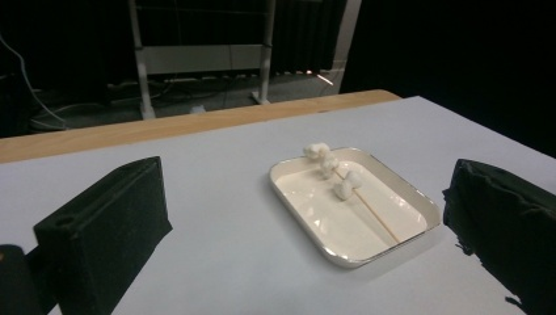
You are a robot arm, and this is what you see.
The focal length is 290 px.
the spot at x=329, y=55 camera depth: 2613 millimeters
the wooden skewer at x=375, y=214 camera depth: 305 millimeters
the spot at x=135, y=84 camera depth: 1955 millimeters
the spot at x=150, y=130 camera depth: 436 millimeters
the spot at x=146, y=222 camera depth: 78 millimeters
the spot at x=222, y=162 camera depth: 358 millimeters
